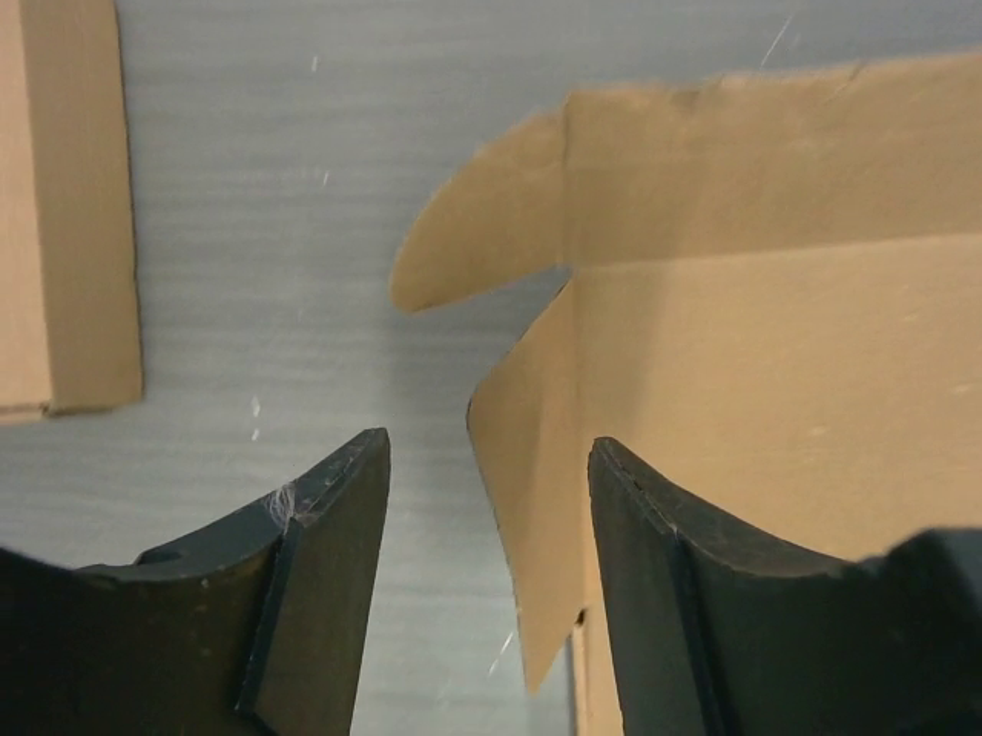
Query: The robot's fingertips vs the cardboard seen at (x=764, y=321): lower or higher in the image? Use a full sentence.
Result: The robot's fingertips are lower in the image.
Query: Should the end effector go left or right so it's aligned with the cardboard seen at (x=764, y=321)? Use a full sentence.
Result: Aligning the TCP with the cardboard seen at (x=764, y=321) requires a shift to the right.
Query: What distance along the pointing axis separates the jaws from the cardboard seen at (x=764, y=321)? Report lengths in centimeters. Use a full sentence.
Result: In the gripper's forward direction, the gap from the tips to the cardboard seen at (x=764, y=321) measures 12.6 centimeters.
